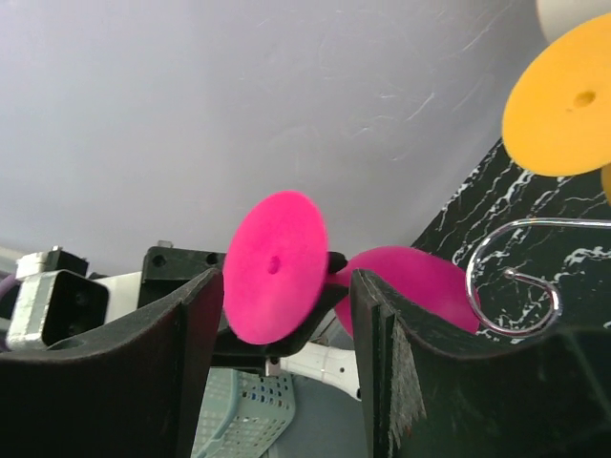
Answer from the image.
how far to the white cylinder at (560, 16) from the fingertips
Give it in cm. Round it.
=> 41
